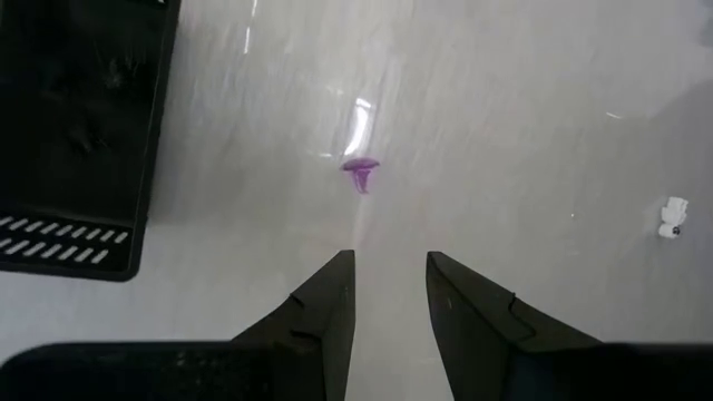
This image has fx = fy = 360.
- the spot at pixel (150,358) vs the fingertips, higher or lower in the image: lower
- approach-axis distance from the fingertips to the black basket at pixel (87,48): 11 centimetres
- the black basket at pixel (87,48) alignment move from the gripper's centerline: 16 centimetres left / 7 centimetres up
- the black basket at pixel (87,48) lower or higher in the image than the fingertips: higher
